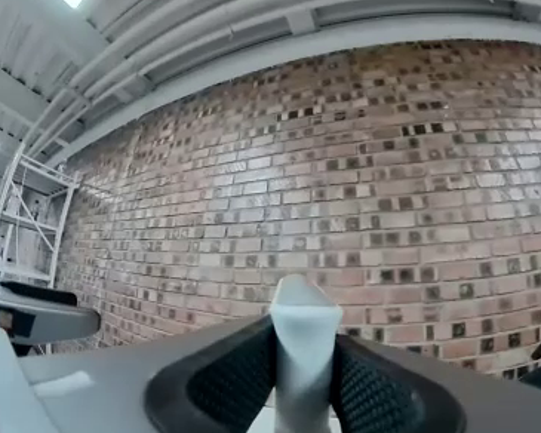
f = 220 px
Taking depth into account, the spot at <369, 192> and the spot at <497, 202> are 44.4 cm apart.
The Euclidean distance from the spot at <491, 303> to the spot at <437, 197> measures 37.6 cm.
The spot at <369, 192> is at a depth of 70.6 cm.
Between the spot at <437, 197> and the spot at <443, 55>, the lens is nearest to the spot at <437, 197>.
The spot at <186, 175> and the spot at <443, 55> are 140.3 cm apart.
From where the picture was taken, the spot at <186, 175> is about 111.4 cm away.
